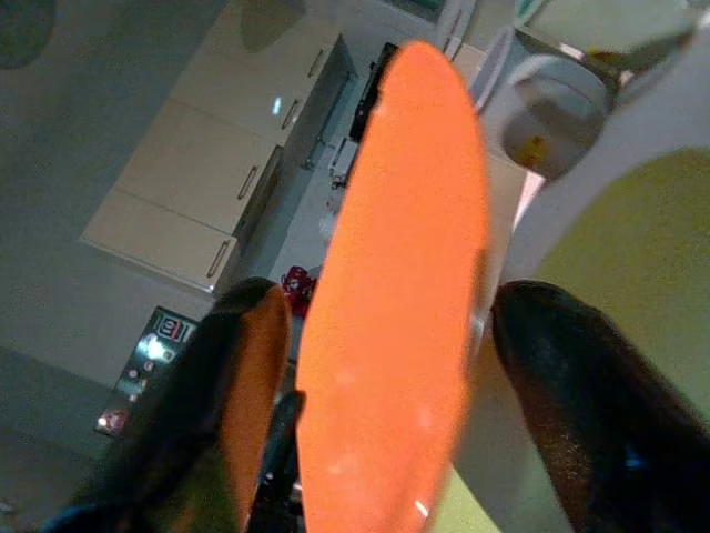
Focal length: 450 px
(1) Given 50 centimeters, is the spot at pixel (500,54) nearer the camera than that? Return JSON.
Solution: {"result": true}
(2) how far away is the spot at pixel (251,335) from the camera in this shot
Use cm. Return JSON.
Solution: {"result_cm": 7.5}
(3) Which one is more distant from the lens: the spot at pixel (528,312) or the spot at pixel (629,37)? Return JSON.
Solution: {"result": "spot at pixel (629,37)"}
(4) How much distance separates the camera from the spot at pixel (569,374)? Use cm. Return JSON.
Solution: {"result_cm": 6.9}
(5) How far into the scene is the spot at pixel (541,448), counting from the camera? Use cm. Return JSON.
Solution: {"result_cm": 7.6}
